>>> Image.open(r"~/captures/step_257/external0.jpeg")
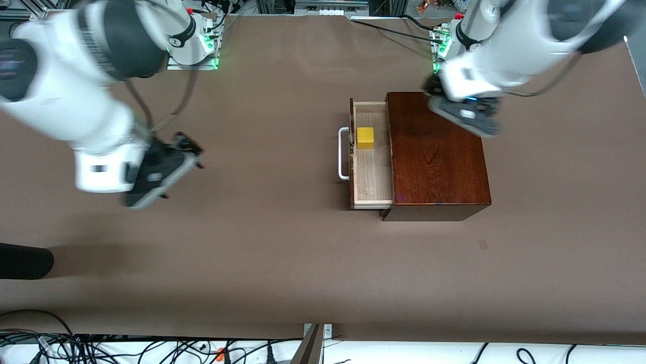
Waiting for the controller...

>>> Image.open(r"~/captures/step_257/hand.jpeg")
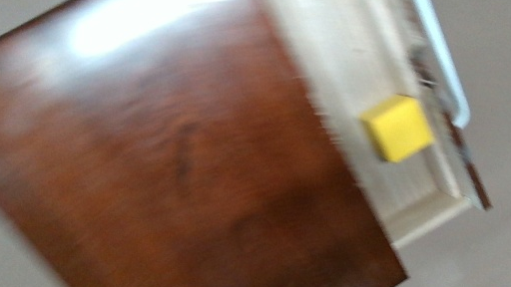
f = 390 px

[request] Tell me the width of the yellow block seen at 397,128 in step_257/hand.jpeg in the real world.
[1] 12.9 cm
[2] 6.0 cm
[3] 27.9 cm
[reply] 2
